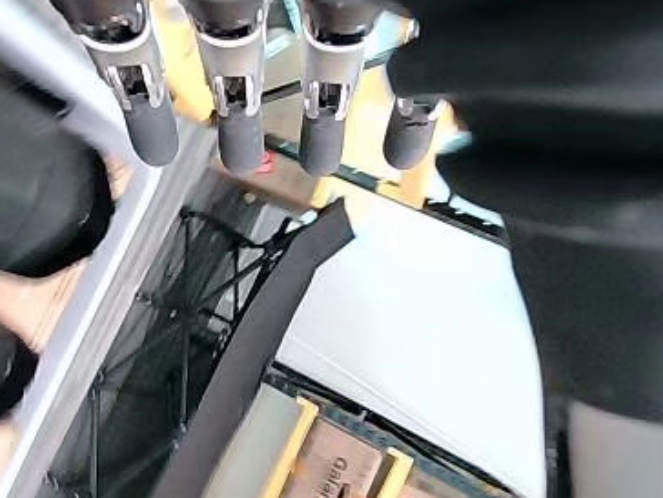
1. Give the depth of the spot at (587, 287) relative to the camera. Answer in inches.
2.7 in.
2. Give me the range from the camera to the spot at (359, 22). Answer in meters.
0.124 m.
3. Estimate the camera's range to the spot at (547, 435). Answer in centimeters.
8.5 cm.
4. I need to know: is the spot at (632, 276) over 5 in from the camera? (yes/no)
No.
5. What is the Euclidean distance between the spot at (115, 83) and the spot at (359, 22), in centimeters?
6.3 cm.
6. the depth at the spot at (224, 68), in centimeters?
14.8 cm.
